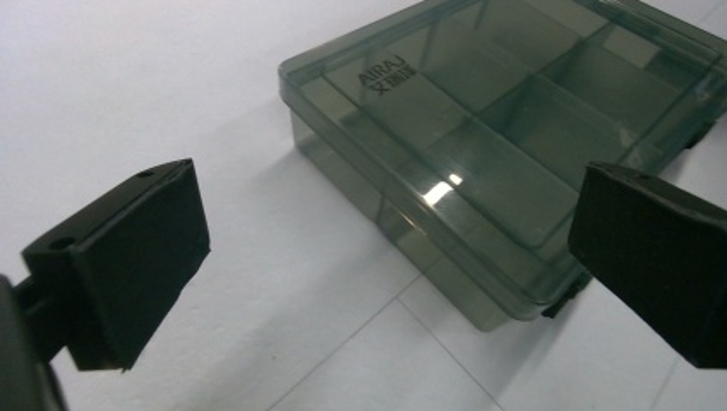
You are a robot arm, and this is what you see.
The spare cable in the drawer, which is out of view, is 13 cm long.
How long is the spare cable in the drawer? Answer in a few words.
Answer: 13 cm long
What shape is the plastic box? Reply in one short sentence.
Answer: It is rectangular with rounded corners.
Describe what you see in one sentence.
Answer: A translucent grey-green plastic box with inner compartments sits on a white surface marked with thin lines, between two black gripper fingers.
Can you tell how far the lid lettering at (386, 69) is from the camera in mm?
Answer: 167 mm.
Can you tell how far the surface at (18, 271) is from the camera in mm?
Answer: 144 mm.
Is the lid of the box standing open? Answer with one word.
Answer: No
